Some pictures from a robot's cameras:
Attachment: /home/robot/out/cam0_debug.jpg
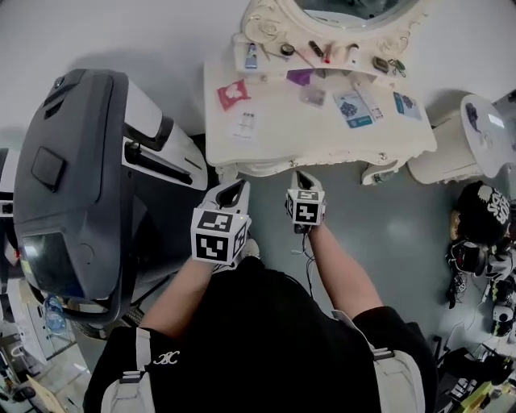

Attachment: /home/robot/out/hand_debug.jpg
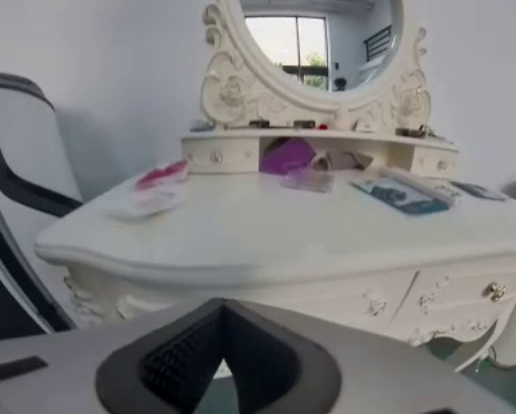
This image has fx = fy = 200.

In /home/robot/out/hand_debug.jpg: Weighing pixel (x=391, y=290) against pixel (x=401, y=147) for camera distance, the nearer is pixel (x=391, y=290).
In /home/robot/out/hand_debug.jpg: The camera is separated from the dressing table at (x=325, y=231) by 9 inches.
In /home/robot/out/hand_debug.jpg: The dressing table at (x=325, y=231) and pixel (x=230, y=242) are 4 inches apart.
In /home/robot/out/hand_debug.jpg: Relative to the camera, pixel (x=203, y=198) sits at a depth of 12 inches.
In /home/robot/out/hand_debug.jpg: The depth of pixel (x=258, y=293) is 7 inches.
